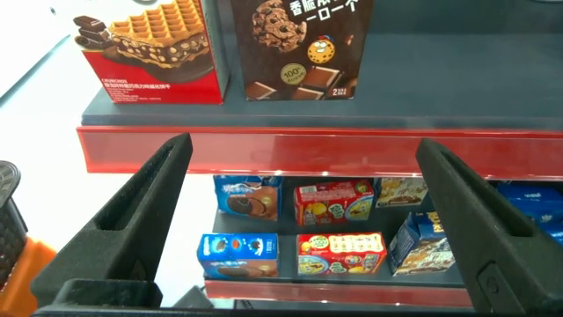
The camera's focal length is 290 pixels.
Between the cookie box near (339, 254) and the wafer box near (300, 35), which is further from where the shot was taken? Answer in JSON.
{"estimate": "cookie box"}
What is the longest dimension of the cookie box near (339, 254), in cm? Answer in JSON.
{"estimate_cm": 14.7}
